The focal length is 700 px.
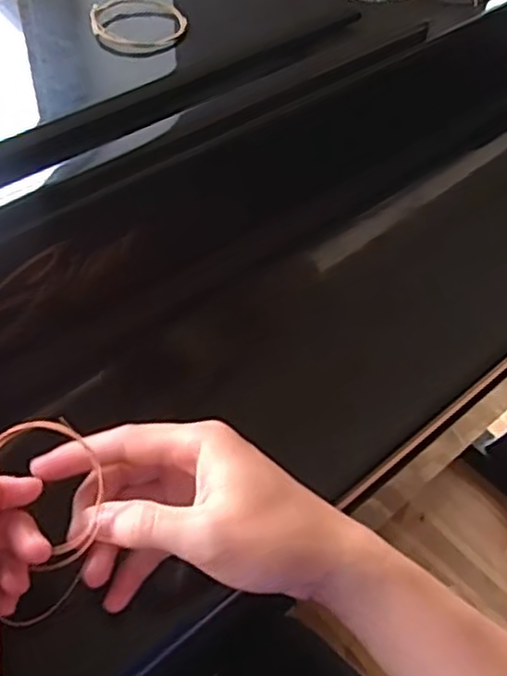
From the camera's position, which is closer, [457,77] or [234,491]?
[234,491]

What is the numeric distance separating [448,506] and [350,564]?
102.4cm

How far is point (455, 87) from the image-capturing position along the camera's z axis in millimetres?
998

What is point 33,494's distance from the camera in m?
0.33

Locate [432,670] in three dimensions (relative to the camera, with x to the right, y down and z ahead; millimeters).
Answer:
(85, 157, 348)

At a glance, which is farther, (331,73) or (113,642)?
(331,73)

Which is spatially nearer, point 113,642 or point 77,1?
point 113,642

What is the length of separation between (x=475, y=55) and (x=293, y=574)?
0.82 meters

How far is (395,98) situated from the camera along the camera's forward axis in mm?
1078

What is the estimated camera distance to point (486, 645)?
345 millimetres

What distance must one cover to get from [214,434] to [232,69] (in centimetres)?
25.0

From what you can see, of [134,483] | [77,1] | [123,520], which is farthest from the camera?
[77,1]

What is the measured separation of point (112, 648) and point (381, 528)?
993mm

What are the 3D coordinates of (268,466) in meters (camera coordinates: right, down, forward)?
(0.007, 0.062, 0.351)

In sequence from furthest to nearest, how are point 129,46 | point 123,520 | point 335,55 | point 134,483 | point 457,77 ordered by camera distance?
point 457,77 > point 335,55 > point 129,46 > point 134,483 > point 123,520

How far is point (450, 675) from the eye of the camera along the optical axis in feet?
1.14

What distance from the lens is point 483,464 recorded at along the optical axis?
1.27 meters

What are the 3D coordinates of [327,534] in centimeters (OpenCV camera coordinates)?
(3.5, 9.2, 34.0)

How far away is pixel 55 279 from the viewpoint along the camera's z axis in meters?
0.42

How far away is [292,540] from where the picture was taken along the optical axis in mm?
329

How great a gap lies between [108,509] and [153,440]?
0.04 metres

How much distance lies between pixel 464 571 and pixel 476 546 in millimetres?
47

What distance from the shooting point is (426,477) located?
1.33 metres
